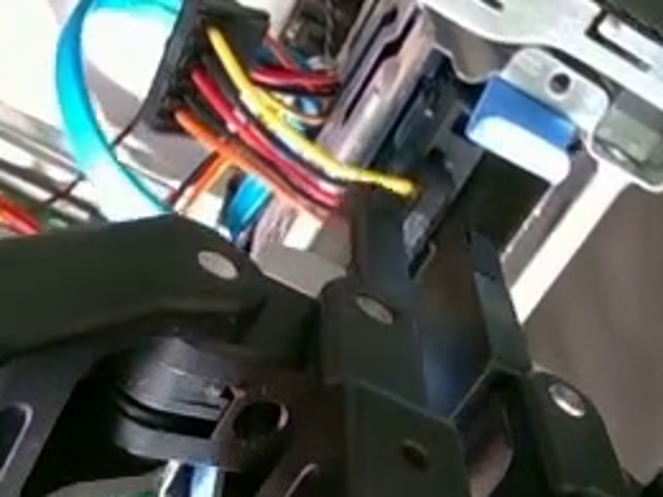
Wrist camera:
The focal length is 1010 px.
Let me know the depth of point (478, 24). around 145 millimetres
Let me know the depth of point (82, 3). around 182 millimetres
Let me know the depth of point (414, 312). around 126 millimetres
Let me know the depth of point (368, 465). around 87 millimetres
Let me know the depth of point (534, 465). around 110 millimetres
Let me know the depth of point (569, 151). around 161 millimetres
